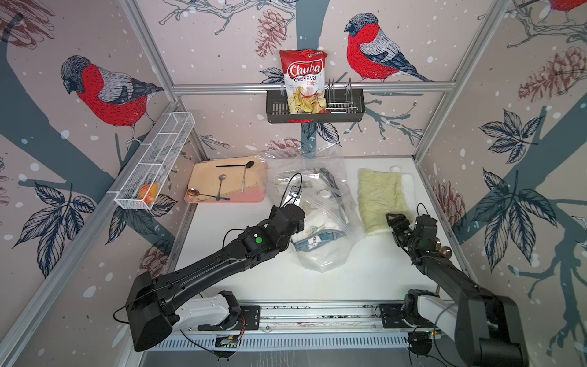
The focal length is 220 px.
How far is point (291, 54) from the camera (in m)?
0.829
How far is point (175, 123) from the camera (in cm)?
93.9
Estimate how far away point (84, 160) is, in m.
0.598
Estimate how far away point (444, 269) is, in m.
0.555
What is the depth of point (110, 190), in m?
0.646
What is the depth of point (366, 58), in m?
0.898
